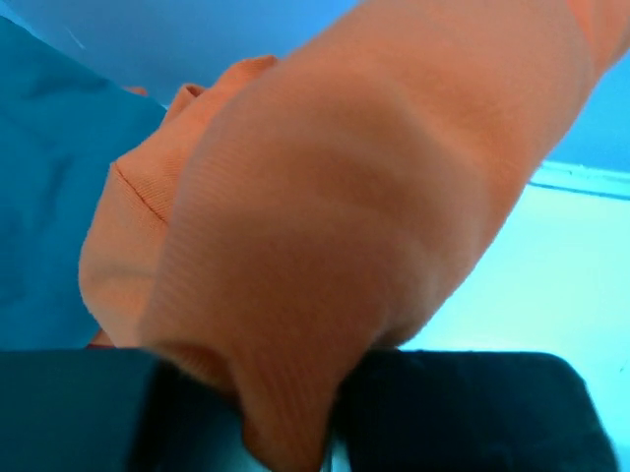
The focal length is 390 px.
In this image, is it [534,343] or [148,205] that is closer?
[148,205]

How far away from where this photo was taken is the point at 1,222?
25.8 centimetres

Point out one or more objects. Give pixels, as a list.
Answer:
- orange cloth (345, 197)

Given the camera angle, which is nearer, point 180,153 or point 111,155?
point 180,153

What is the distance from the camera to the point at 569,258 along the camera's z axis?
1.421ft

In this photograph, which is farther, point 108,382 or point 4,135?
point 4,135

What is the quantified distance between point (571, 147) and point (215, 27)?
0.396m

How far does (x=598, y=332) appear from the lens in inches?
16.26

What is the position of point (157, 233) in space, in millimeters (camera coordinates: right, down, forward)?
(-45, -2, 109)

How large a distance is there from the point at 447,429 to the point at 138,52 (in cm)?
47.4

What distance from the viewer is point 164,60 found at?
1.326 ft

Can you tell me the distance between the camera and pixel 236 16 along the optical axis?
12.54 inches

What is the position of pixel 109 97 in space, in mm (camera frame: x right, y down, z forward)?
(-155, -107, 285)

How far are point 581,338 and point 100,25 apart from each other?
1.941 ft

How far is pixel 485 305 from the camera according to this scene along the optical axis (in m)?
0.426

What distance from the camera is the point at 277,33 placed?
0.329 meters

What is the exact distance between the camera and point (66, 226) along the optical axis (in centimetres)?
27.0

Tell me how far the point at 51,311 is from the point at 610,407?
1.719 feet
